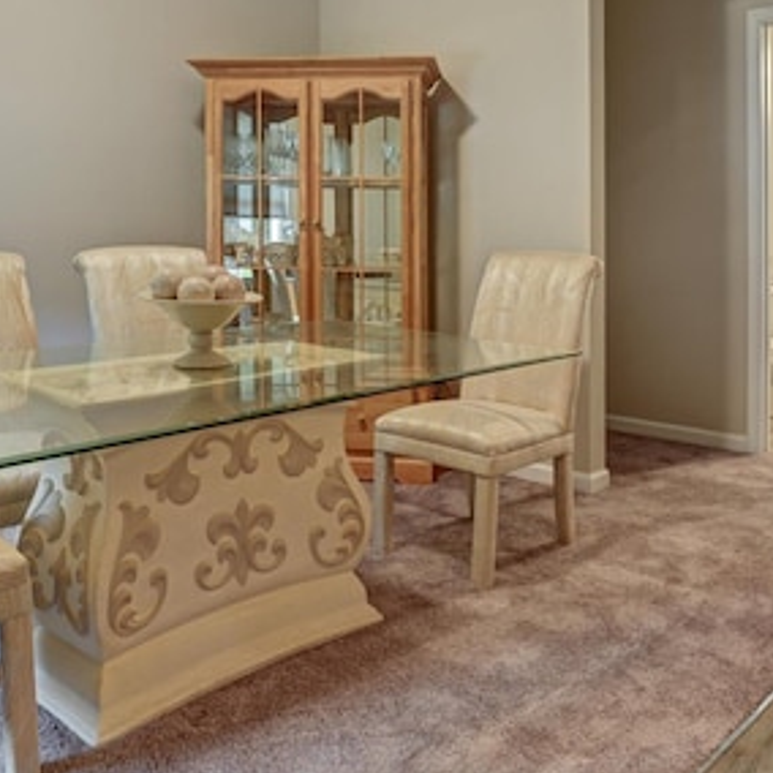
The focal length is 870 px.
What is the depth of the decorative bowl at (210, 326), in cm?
222.6
